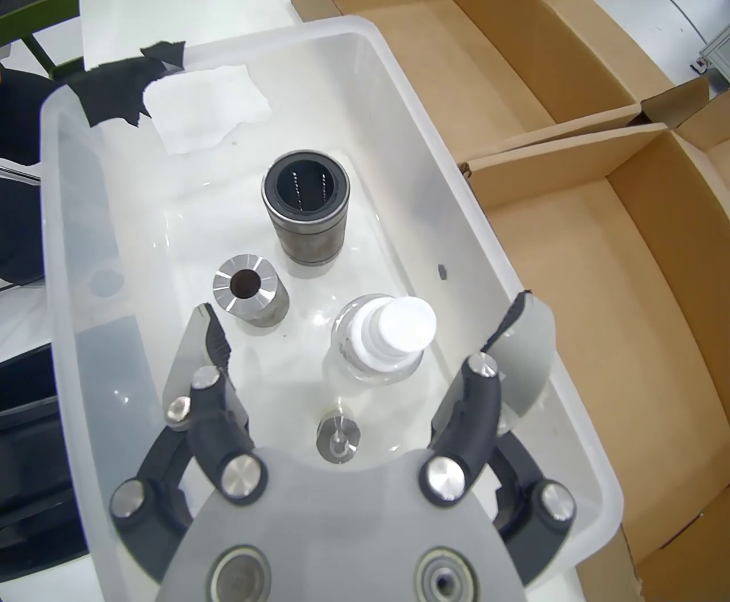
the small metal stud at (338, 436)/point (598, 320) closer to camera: the small metal stud at (338, 436)
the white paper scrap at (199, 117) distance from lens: 0.179 m
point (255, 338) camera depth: 0.204 m
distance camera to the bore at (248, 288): 0.171 m
